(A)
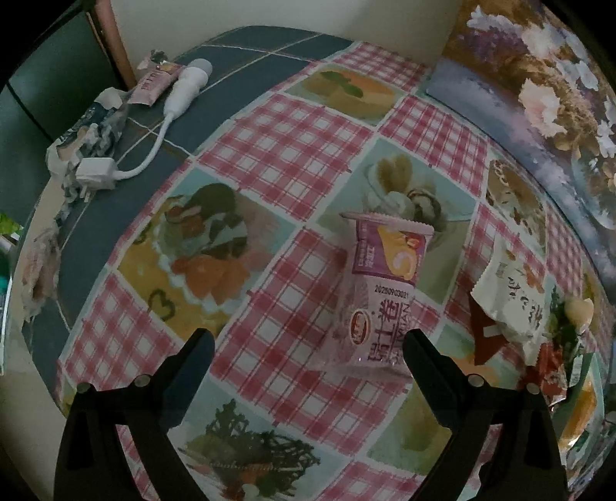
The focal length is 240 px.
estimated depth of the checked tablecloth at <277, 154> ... 7.4 inches.
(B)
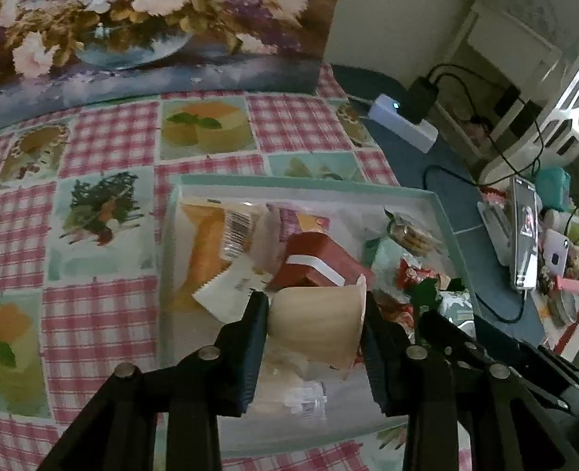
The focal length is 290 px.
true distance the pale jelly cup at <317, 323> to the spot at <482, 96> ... 32.2 inches.
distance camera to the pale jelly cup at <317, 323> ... 4.2 inches.
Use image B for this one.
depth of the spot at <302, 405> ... 6.7 inches.
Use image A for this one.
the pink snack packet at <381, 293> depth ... 4.7 inches.
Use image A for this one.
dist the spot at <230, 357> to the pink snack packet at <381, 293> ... 4.1 inches.
